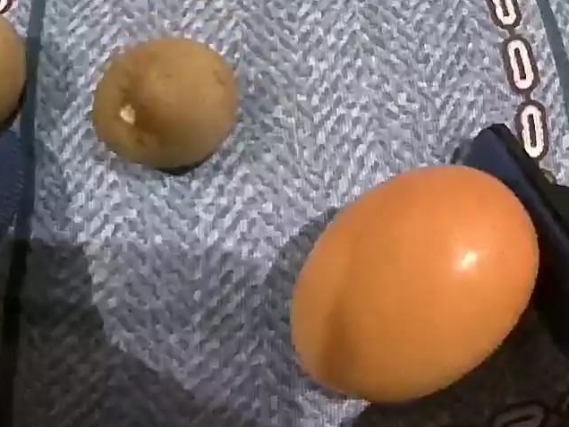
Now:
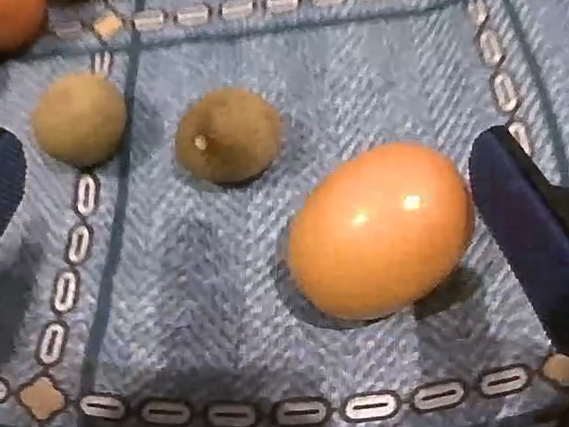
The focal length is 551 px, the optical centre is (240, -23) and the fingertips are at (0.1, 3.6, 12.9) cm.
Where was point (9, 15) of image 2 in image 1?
out of view
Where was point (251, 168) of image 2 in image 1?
[197, 151]
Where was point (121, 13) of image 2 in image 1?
out of view
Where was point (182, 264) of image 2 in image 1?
[110, 280]
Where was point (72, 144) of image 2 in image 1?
out of view
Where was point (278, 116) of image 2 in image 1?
[233, 78]
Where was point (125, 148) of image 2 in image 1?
[27, 113]
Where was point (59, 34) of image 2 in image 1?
out of view
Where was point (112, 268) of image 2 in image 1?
[17, 280]
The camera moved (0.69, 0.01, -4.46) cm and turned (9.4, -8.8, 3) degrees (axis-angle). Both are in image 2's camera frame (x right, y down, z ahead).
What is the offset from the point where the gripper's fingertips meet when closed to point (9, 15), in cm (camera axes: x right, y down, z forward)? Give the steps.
In image 1: out of view, so can't triangulate
Depth by eye: about 17.9 cm
Right of the camera: about -8.0 cm
Down from the camera: about 1.3 cm
From the fingertips = (right, down, depth) - fingertips = (-8.0, 1.3, 17.9) - (0.1, 3.6, 12.9) = (-8.1, -2.3, 5.0) cm
Between the fingers? no
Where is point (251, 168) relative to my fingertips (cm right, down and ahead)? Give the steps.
In image 1: (197, 151)
Lens distortion: small
With the camera's turn undone = (197, 151) rotated by (-9.4, 8.8, -3) degrees = (294, 257)
Shift in y = 257 - 168 = 89 px
Pixels from centre = 257 - (-23) = 280 px
Depth = (focal length * move down - pixels from centre * move ahead) / shift = (551 * 0.01 - 280 * (-4.46)) / 89 = (5.51 - (-1248.8)) / 89 = 1254.31 / 89 = 14.1 cm
Right of the camera: about 0.3 cm
Down from the camera: about 5.1 cm
From the fingertips = (right, down, depth) - fingertips = (0.3, 5.1, 14.1) - (0.1, 3.6, 12.9) = (0.2, 1.5, 1.2) cm
Between the fingers? maybe
